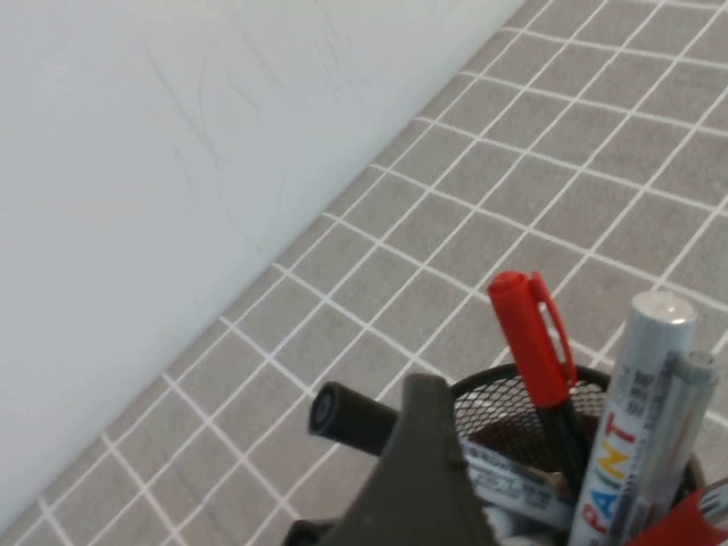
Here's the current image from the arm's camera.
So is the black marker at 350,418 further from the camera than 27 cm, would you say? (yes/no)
No

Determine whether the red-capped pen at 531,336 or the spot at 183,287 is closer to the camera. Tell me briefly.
The red-capped pen at 531,336 is closer to the camera.

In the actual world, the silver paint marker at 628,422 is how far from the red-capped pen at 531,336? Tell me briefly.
About 3.4 cm apart.

